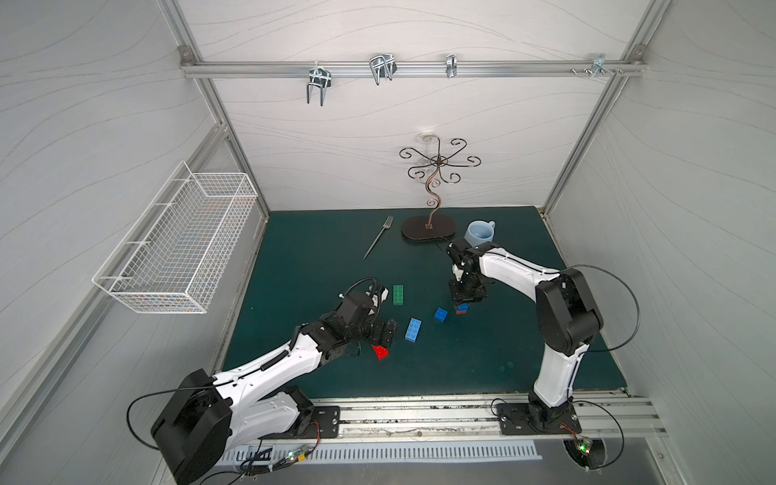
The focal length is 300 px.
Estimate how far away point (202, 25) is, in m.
0.762
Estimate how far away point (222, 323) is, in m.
0.959
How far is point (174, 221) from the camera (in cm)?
71.1
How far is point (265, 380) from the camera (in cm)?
47.3
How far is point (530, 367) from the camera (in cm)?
84.3
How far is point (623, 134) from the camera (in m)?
0.877
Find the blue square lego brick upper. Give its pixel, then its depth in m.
(441, 314), 0.927 m
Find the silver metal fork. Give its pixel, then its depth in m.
(388, 222), 1.193 m
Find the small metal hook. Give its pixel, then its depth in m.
(451, 70), 0.796 m
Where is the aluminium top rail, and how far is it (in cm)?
(188, 68), 78.0 cm
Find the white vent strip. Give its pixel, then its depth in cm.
(233, 456), 71.2 cm
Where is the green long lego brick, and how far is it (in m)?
(397, 289), 0.982 m
